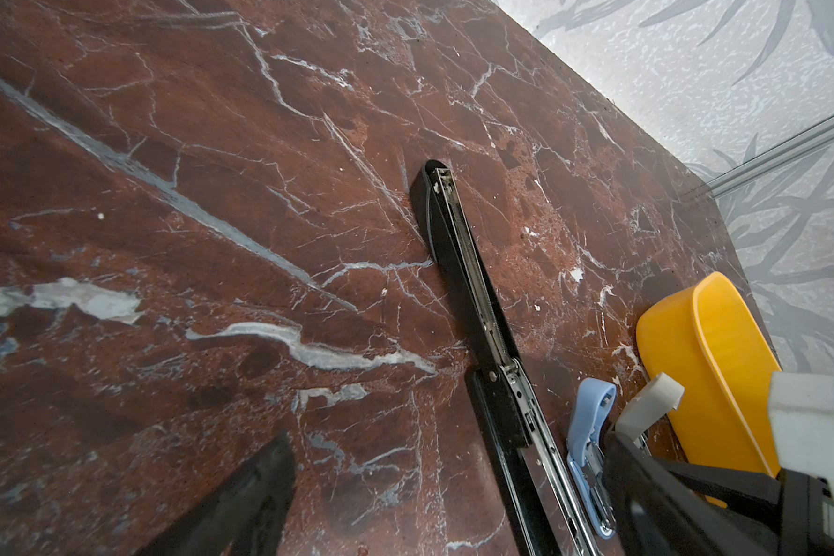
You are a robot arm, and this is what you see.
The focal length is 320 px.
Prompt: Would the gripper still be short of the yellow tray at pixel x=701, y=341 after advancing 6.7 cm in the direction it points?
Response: yes

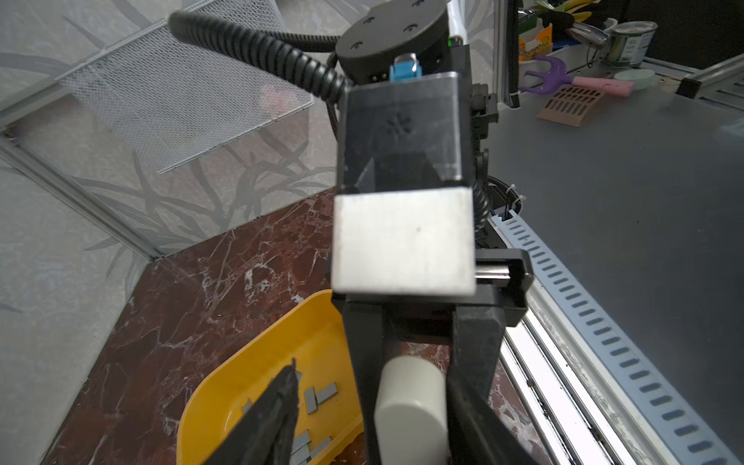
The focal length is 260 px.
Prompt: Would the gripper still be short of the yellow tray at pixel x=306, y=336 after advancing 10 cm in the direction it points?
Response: yes

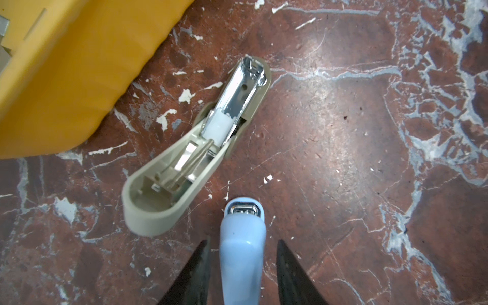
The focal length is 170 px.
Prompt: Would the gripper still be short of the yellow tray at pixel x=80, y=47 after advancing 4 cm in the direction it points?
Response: no

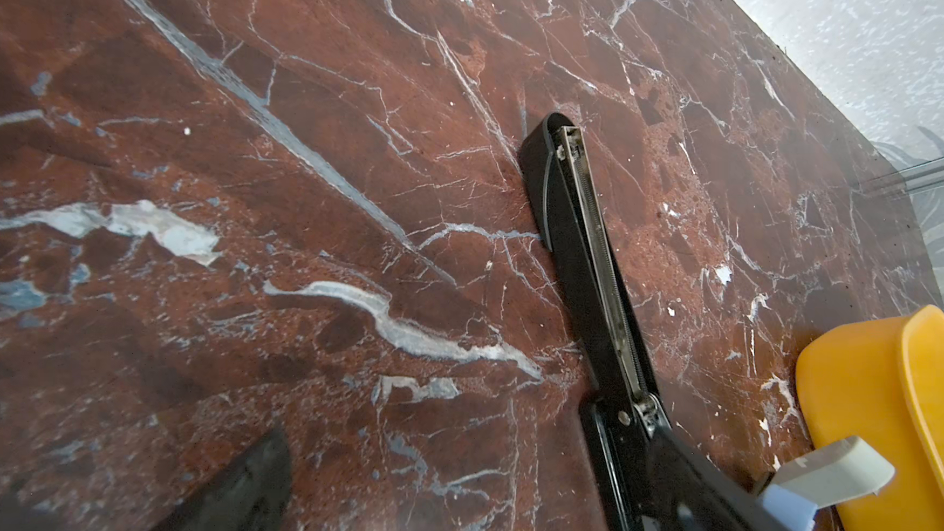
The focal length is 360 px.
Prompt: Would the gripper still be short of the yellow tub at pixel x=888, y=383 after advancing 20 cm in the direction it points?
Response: no

